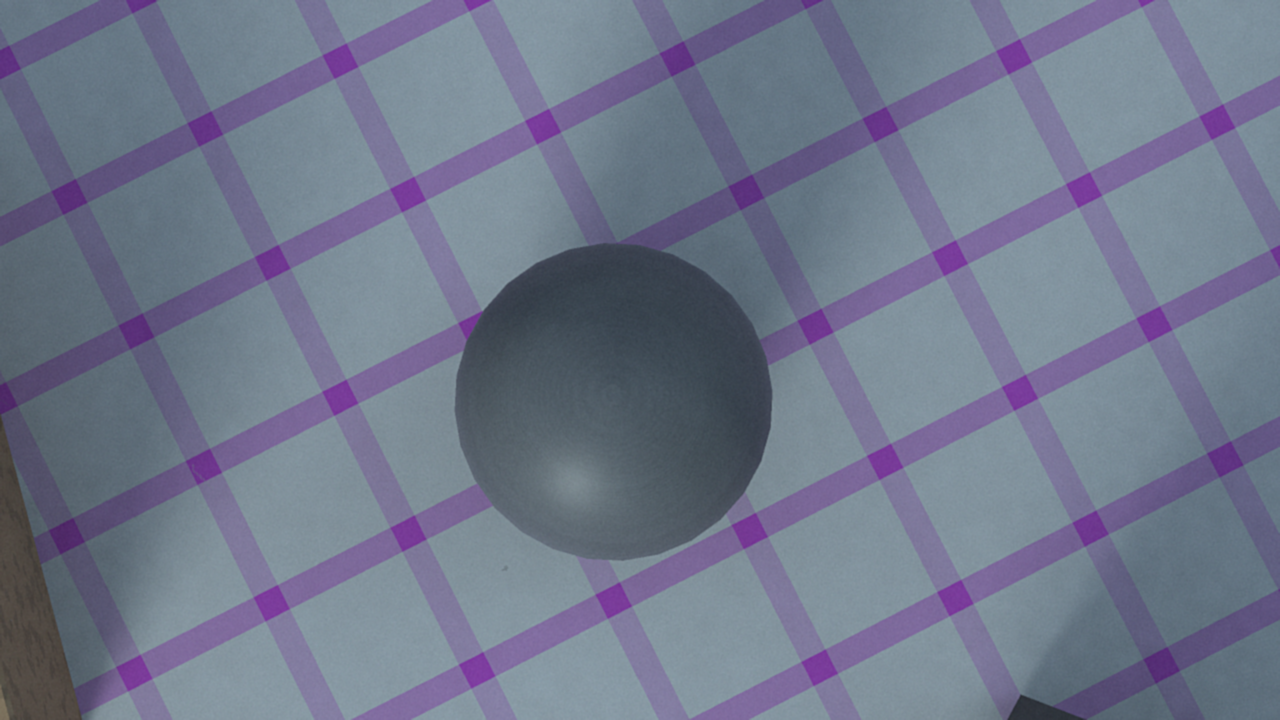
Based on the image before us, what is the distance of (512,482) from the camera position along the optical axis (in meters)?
0.446

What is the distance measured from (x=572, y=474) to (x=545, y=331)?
25mm

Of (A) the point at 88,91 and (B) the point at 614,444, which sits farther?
(A) the point at 88,91

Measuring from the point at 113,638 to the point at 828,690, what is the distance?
13.5 centimetres

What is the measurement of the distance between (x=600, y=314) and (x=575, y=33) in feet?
0.261

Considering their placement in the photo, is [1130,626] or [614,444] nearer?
[614,444]

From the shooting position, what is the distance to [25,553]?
18.87 inches

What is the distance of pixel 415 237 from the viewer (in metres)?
0.495

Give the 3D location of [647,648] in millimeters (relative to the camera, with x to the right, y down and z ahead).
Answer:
(1, 54, 490)

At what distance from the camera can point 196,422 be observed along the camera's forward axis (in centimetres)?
49.2

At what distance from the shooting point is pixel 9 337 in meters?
0.493

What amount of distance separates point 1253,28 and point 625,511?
160 mm

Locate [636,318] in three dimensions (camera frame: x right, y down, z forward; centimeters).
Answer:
(-0.1, -0.7, 44.0)

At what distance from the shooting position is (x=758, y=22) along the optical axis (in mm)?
498

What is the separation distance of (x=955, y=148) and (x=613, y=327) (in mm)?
93

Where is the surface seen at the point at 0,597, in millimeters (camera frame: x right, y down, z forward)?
(-111, 41, 451)

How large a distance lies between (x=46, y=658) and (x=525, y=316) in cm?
11.1

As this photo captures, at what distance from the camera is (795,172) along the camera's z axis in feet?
1.627

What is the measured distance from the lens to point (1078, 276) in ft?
1.624

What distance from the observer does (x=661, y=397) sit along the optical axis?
437 mm
